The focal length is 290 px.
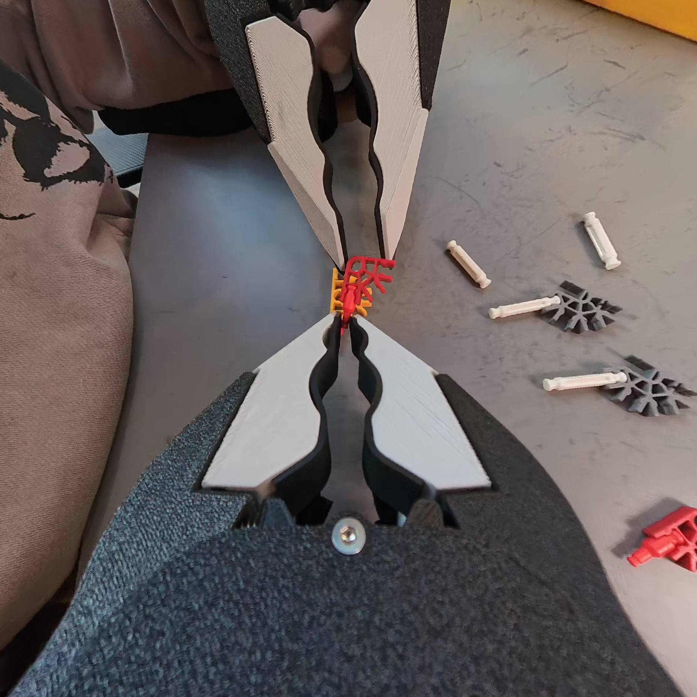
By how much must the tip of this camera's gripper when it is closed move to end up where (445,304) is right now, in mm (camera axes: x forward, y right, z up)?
(13, 55, 11)

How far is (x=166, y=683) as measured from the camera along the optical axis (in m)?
0.037

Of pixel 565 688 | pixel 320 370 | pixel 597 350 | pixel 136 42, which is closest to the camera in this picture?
pixel 565 688

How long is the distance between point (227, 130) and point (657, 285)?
301 mm

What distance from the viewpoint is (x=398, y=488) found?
69 millimetres

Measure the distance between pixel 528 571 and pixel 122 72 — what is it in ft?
1.158

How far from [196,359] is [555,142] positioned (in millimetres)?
261

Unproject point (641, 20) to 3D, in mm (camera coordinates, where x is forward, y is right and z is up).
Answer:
(191, 192, 215)

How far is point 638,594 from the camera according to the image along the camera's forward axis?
0.117 meters

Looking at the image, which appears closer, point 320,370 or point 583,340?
point 320,370

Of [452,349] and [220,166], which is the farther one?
[220,166]

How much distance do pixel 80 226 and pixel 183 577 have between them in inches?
8.79

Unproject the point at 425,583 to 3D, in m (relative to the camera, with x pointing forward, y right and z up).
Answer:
(0.046, 0.012, -0.037)

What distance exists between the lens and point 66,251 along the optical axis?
170 mm

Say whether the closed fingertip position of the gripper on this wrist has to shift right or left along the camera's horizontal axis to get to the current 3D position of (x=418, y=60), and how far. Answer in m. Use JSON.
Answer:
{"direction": "right", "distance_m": 0.028}

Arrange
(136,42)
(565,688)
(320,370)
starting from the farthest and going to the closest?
(136,42), (320,370), (565,688)

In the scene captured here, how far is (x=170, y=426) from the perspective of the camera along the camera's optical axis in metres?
0.173

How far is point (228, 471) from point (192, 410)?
0.126 metres

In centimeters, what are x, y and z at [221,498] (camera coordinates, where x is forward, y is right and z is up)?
(6.1, -2.7, -3.2)

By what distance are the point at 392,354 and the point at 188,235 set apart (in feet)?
0.618

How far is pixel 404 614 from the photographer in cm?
4.3

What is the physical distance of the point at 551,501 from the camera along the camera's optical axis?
0.061m

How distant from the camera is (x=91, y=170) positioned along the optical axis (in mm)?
197

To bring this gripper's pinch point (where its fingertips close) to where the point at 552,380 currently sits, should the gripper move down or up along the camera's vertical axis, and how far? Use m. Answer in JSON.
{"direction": "down", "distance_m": 0.030}

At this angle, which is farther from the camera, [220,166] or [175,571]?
[220,166]

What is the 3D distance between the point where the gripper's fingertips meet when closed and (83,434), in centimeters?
15.7

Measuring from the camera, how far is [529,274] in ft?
0.530
